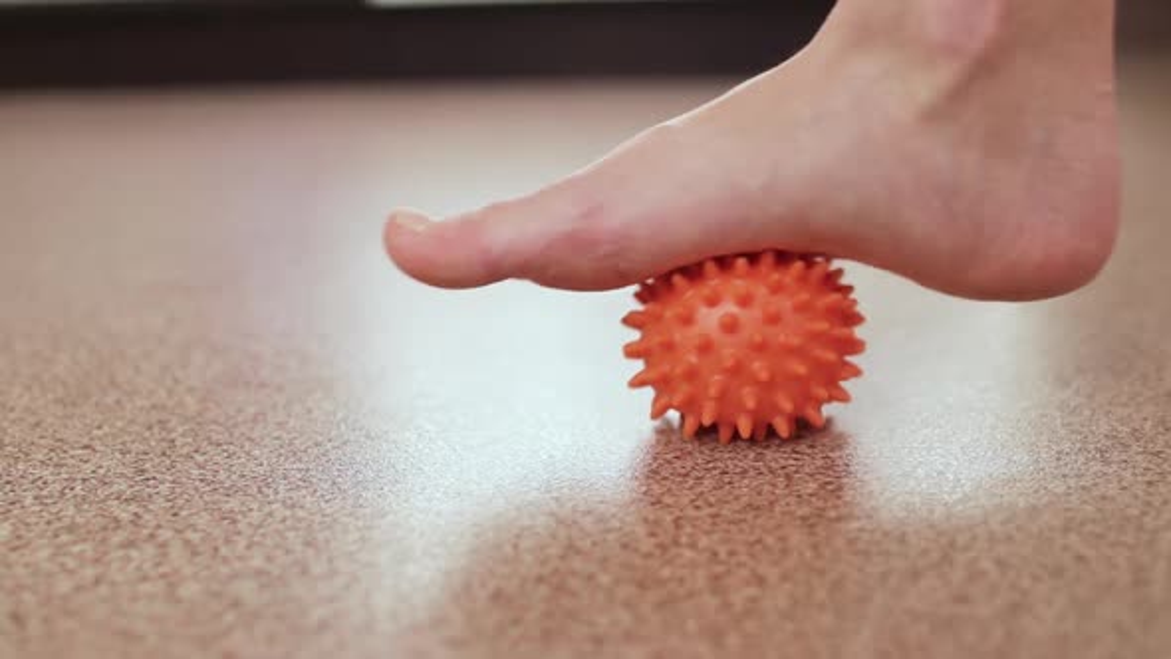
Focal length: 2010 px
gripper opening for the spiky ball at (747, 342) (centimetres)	7.4
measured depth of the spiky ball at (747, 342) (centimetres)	63.9
